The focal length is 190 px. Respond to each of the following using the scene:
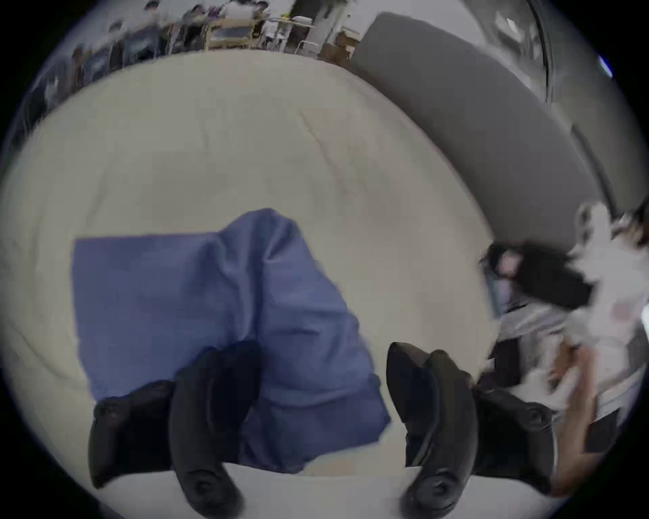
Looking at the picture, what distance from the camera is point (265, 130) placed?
24.1 centimetres

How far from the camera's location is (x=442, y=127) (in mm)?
533

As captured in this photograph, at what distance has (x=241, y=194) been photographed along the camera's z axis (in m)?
0.183

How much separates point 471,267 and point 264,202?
0.417m

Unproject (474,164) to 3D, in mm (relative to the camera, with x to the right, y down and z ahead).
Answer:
(532, -344, 491)

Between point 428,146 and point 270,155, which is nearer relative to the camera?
point 270,155

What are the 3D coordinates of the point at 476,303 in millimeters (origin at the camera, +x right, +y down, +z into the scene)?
(308, 87, 305)

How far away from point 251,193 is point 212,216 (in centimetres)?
5.0

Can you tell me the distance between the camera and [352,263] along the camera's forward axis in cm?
20.7

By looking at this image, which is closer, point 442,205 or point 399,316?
point 399,316

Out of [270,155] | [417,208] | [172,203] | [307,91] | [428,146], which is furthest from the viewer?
[428,146]

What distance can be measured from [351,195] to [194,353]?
9.63 inches

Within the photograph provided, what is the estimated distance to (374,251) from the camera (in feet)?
0.745

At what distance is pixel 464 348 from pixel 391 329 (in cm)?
18.2

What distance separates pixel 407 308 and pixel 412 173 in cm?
30.7

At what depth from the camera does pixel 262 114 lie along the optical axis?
256 mm

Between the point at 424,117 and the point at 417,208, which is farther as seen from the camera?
the point at 424,117

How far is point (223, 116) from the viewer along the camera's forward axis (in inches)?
8.76

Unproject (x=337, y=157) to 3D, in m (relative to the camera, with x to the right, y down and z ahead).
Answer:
(0.020, -0.163, 0.276)

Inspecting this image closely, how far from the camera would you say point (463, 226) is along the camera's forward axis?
0.398m

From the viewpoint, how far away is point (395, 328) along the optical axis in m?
0.199

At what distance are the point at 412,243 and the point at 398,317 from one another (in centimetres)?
11.9

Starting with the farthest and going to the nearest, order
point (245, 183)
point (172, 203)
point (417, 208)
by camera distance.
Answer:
point (417, 208), point (245, 183), point (172, 203)
